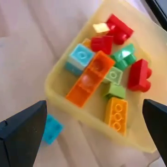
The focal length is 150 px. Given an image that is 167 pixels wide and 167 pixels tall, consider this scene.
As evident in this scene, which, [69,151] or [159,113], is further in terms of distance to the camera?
[69,151]

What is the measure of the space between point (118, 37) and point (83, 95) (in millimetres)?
166

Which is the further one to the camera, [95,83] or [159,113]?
[95,83]

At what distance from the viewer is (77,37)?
10.08 inches

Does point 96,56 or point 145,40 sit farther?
point 145,40

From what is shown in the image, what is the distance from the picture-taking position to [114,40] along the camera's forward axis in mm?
338

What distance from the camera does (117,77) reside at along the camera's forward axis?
0.290m

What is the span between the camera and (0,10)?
27.6cm

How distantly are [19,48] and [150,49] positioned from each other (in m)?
0.293

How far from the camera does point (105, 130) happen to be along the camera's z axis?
219 millimetres

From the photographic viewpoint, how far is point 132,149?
0.274 m

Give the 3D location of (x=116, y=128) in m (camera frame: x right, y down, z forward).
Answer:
(0.056, 0.076, 0.258)

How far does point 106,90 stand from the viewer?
272mm

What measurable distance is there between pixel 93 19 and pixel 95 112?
0.588ft

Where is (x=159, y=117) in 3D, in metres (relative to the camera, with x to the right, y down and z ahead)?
(0.044, 0.020, 0.087)

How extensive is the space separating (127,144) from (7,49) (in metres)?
0.258

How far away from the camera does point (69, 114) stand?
0.254m
